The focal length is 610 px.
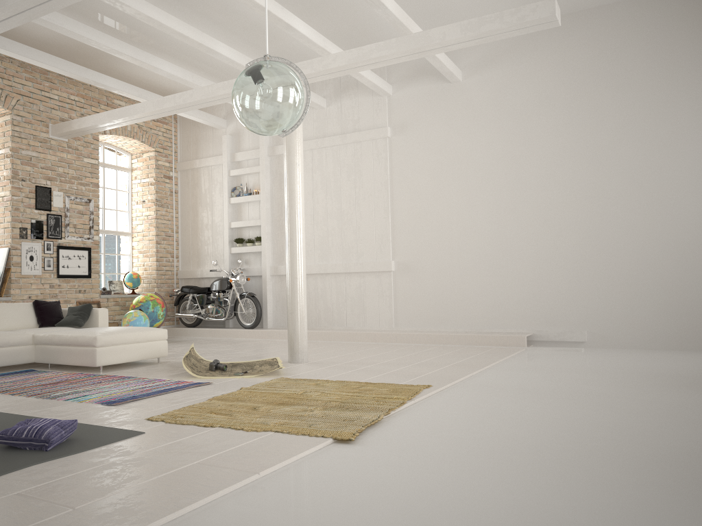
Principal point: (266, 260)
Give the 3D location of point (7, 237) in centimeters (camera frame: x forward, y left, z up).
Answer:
(943, 399, 35)

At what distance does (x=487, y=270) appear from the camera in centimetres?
931

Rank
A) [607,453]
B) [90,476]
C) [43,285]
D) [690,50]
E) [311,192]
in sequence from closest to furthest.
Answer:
[90,476]
[607,453]
[690,50]
[43,285]
[311,192]

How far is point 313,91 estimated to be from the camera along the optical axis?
36.2 feet

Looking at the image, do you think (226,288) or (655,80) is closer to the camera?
(655,80)

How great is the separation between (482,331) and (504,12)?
4.80 metres

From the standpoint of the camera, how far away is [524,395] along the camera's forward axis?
16.2 feet

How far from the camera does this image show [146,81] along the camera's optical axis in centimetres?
1131

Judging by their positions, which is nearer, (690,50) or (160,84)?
(690,50)

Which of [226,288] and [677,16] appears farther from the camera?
[226,288]

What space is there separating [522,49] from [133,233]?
25.5ft

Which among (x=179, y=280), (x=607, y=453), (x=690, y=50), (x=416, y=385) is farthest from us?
(x=179, y=280)

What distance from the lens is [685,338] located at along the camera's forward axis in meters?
7.93

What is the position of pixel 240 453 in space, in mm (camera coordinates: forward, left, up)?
(3244, 141, -1030)

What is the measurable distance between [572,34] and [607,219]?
8.90 ft

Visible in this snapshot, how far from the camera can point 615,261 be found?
8.39 meters

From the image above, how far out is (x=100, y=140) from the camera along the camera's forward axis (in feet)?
38.5

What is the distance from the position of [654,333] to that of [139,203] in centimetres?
905

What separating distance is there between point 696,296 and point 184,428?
23.9 ft

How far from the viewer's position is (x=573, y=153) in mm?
8713

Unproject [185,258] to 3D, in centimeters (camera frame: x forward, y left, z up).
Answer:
(1256, 167, 3)

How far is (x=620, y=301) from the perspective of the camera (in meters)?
8.34

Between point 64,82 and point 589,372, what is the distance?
8917 mm
